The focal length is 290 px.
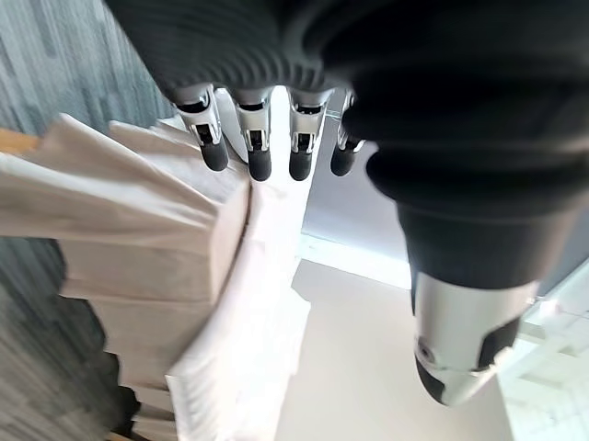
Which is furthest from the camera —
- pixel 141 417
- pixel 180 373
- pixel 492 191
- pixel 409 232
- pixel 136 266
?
pixel 141 417

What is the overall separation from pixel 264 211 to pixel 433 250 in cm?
57.6

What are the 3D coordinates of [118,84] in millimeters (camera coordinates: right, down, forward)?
(-537, -452, 851)

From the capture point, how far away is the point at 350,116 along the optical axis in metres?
0.069

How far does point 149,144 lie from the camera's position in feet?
1.944

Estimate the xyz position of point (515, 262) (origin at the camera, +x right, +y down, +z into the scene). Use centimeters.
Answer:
(5.1, 0.6, 6.9)

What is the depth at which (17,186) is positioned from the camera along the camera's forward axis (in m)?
0.468

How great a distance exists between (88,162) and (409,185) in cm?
61.3

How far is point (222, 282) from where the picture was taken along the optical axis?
604 millimetres

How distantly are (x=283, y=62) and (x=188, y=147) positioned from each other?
604 mm

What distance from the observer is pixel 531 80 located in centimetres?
4.8

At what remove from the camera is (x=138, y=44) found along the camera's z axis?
2.84 inches

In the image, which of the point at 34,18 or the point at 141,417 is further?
the point at 141,417

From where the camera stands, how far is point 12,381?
780mm

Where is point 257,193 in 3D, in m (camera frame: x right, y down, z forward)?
(-0.095, -0.096, 0.625)

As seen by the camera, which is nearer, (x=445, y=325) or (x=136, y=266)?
(x=445, y=325)

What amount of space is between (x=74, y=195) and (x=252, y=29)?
0.546 meters

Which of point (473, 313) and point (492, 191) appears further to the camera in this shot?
point (473, 313)

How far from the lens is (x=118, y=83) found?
0.850 metres

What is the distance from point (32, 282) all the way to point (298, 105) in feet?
3.186

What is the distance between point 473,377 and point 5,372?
3.643ft

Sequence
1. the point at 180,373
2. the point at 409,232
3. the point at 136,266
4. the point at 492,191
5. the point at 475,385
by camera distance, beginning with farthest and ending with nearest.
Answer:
the point at 180,373 → the point at 136,266 → the point at 475,385 → the point at 409,232 → the point at 492,191

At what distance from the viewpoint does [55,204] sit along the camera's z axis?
1.588 ft
